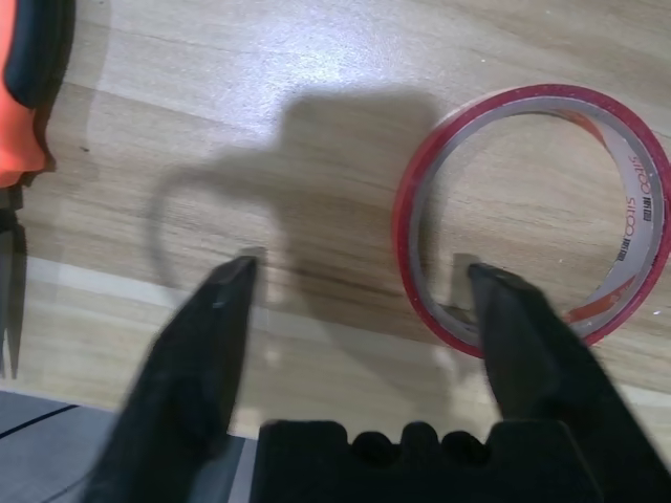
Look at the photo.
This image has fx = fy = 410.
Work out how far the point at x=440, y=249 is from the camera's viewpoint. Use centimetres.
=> 14.5 cm
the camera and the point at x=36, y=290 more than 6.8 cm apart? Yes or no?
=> yes
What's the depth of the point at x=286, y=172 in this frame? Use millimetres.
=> 137 mm
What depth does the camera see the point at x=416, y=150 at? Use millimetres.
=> 136 mm
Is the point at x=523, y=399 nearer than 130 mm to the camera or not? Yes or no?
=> yes
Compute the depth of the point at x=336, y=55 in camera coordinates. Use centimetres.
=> 12.8 cm
